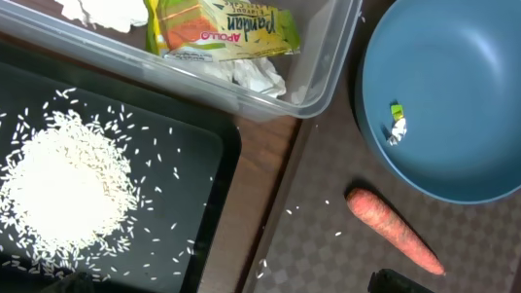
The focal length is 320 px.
is the carrot located at 368,207 over 0.01 m wide
a. Yes
b. No
a
Tell me the distance between the black tray located at 15,79 and the carrot located at 368,207.
a. 0.482 m
b. 0.333 m
c. 0.699 m
d. 0.230 m
b
i need the depth for the black tray located at 15,79
a. 0.269 m
b. 0.570 m
a
What's the range from the camera to the carrot located at 368,207?
a. 0.147 m
b. 0.289 m
c. 0.038 m
d. 0.075 m
b
